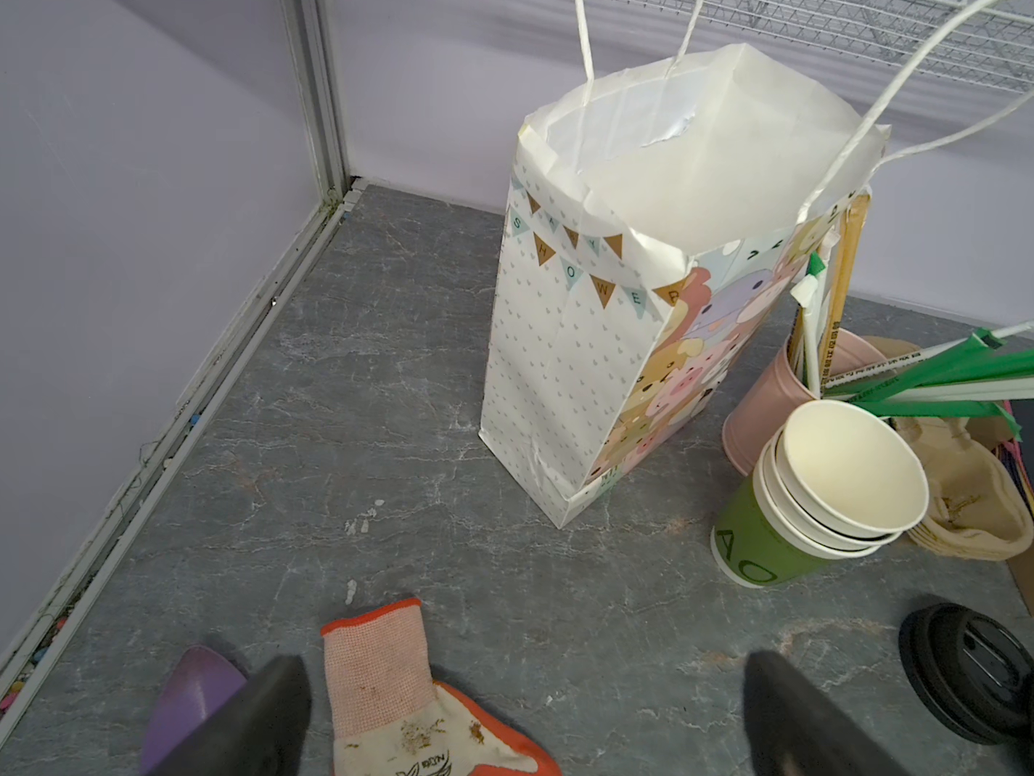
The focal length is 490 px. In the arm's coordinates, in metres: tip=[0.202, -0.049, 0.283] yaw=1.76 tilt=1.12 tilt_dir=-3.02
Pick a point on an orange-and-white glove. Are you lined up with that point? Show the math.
Orange-and-white glove: at (416, 742)
Going straight down, the gripper lands at: (453, 761)
Error right in the image ≈ -0.024 m
Error up in the image ≈ 0.010 m
Image right, in the arm's axes = (cos(yaw), sin(yaw)) = (cos(1.76), sin(1.76)) = (-0.188, 0.982)
Image up, in the arm's axes = (-sin(yaw), cos(yaw)) = (-0.982, -0.188)
Move = error right × image right + error up × image up = -0.024 × (-0.188, 0.982) + 0.010 × (-0.982, -0.188) = (-0.005, -0.025) m
New position = tip + move = (0.202, -0.049) + (-0.005, -0.025) = (0.197, -0.074) m
Distance to move = √((-0.005)² + (-0.025)²) = 0.025 m
Lined up (within 0.02 m)? 0.025 ≥ 0.02, so no
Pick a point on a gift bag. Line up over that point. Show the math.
Gift bag: at (692, 170)
Going straight down, the gripper lands at: (453, 761)
Error right in the image ≈ 0.157 m
Error up in the image ≈ 0.360 m
Image right, in the arm's axes = (cos(yaw), sin(yaw)) = (cos(1.76), sin(1.76)) = (-0.188, 0.982)
Image up, in the arm's axes = (-sin(yaw), cos(yaw)) = (-0.982, -0.188)
Move = error right × image right + error up × image up = 0.157 × (-0.188, 0.982) + 0.360 × (-0.982, -0.188) = (-0.383, 0.086) m
New position = tip + move = (0.202, -0.049) + (-0.383, 0.086) = (-0.181, 0.037) m
Distance to move = √((-0.383)² + 0.086²) = 0.393 m
Lined up to begin with (within 0.02 m)? 0.393 ≥ 0.02, so no
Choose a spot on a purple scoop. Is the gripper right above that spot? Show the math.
Purple scoop: at (204, 681)
Going straight down, the gripper lands at: (453, 761)
Error right in the image ≈ -0.161 m
Error up in the image ≈ 0.039 m
Image right, in the arm's axes = (cos(yaw), sin(yaw)) = (cos(1.76), sin(1.76)) = (-0.188, 0.982)
Image up, in the arm's axes = (-sin(yaw), cos(yaw)) = (-0.982, -0.188)
Move = error right × image right + error up × image up = -0.161 × (-0.188, 0.982) + 0.039 × (-0.982, -0.188) = (-0.008, -0.165) m
New position = tip + move = (0.202, -0.049) + (-0.008, -0.165) = (0.194, -0.214) m
Distance to move = √((-0.008)² + (-0.165)²) = 0.165 m
Lined up (within 0.02 m)? 0.165 ≥ 0.02, so no
